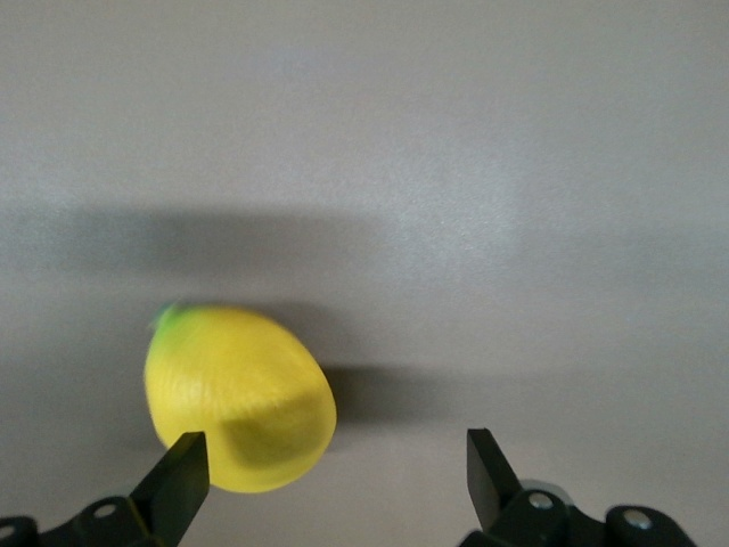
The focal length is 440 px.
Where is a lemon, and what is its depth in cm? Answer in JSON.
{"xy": [239, 399], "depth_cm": 15.9}
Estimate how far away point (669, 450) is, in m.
0.23
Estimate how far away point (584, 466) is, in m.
0.23
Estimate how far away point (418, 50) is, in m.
0.20
